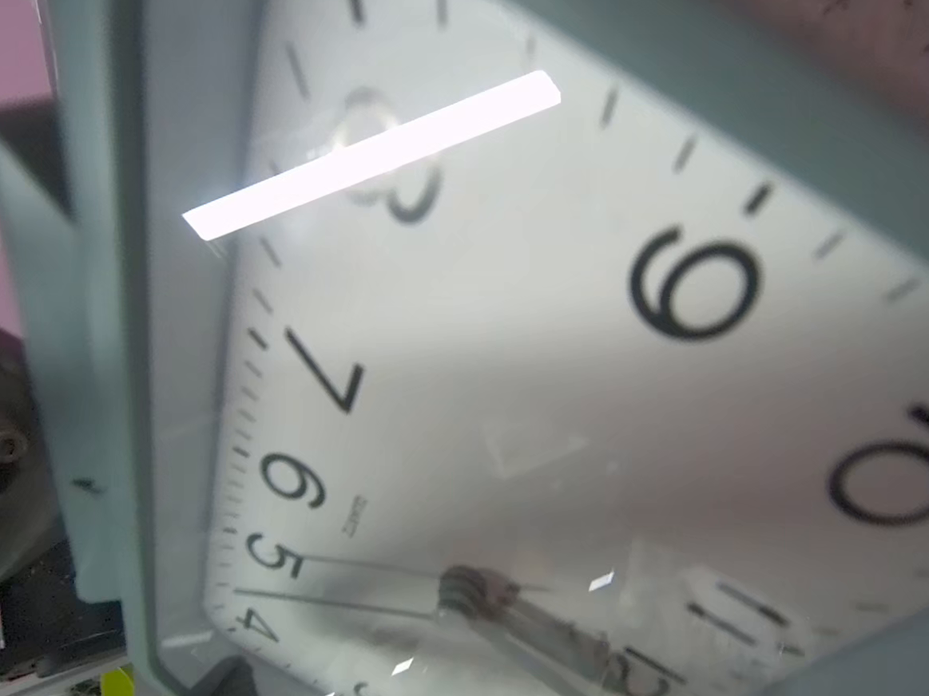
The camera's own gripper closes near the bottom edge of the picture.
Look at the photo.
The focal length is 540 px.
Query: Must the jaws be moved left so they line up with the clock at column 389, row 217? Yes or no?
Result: Yes.
